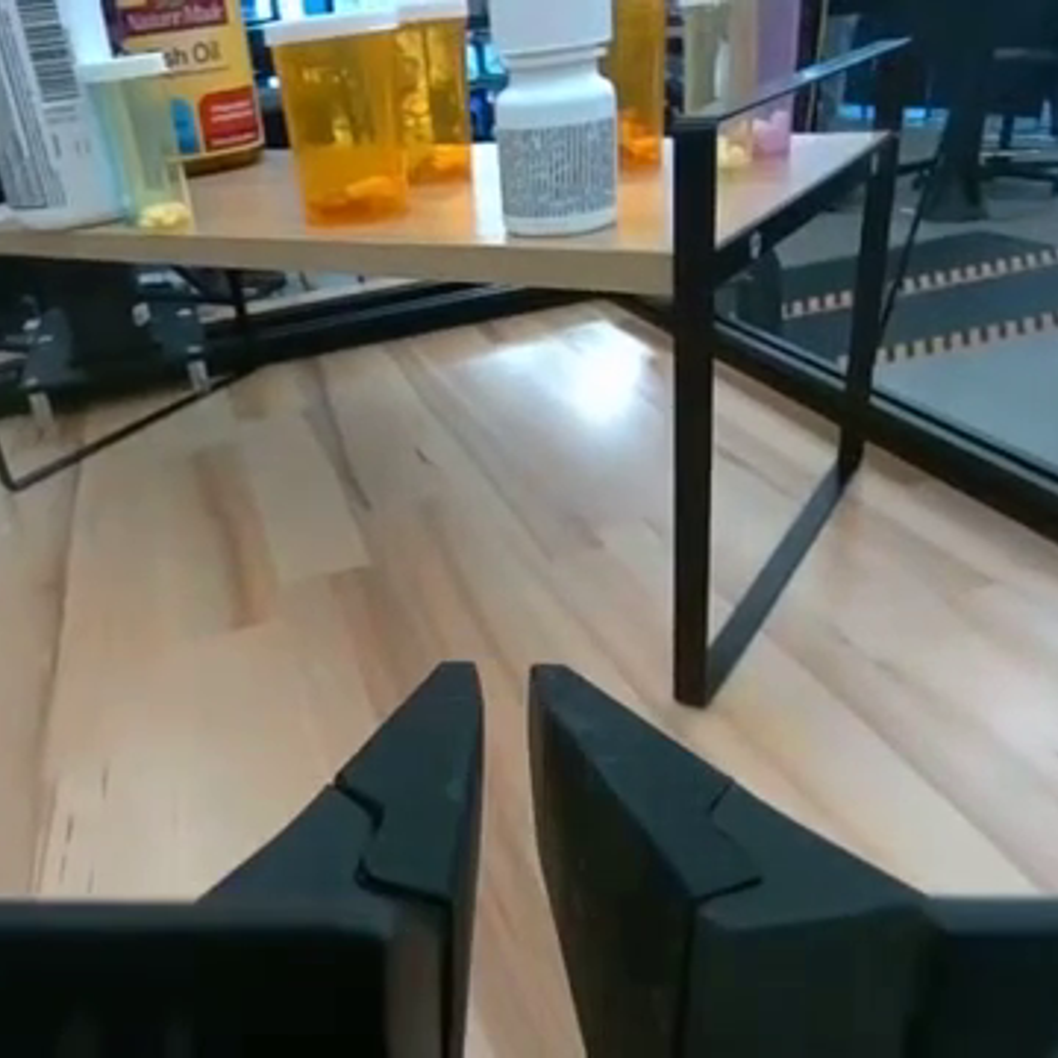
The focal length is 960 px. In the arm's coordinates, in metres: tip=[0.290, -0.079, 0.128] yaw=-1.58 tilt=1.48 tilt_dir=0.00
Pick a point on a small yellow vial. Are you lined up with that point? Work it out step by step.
Small yellow vial: at (333, 48)
Where the gripper would land if lowered straight down: below the image
Gap right in the image ≈ -0.032 m
Gap up in the image ≈ 0.263 m
Image right, in the arm's axes = (cos(yaw), sin(yaw)) = (cos(-1.58), sin(-1.58)) = (-0.009, -1.000)
Image up, in the arm's axes = (-sin(yaw), cos(yaw)) = (1.000, -0.009)
Move = gap right * image right + gap up * image up = -0.032 * (-0.009, -1.000) + 0.263 * (1.000, -0.009) = (0.263, 0.030) m
Target = tip + move = (0.290, -0.079) + (0.263, 0.030) = (0.553, -0.049) m
Length of the move = sqrt(0.263^2 + 0.030^2) = 0.265 m
Lined up (within 0.02 m)? 0.265 >= 0.02, so no
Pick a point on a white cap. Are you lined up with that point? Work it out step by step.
White cap: at (145, 63)
Where the gripper would land if lowered straight down: below the image
Gap right in the image ≈ -0.107 m
Gap up in the image ≈ 0.308 m
Image right, in the arm's axes = (cos(yaw), sin(yaw)) = (cos(-1.58), sin(-1.58)) = (-0.009, -1.000)
Image up, in the arm's axes = (-sin(yaw), cos(yaw)) = (1.000, -0.009)
Move = gap right * image right + gap up * image up = -0.107 * (-0.009, -1.000) + 0.308 * (1.000, -0.009) = (0.309, 0.104) m
Target = tip + move = (0.290, -0.079) + (0.309, 0.104) = (0.599, 0.025) m
Length of the move = sqrt(0.309^2 + 0.104^2) = 0.326 m
Lined up (within 0.02 m)? 0.326 >= 0.02, so no
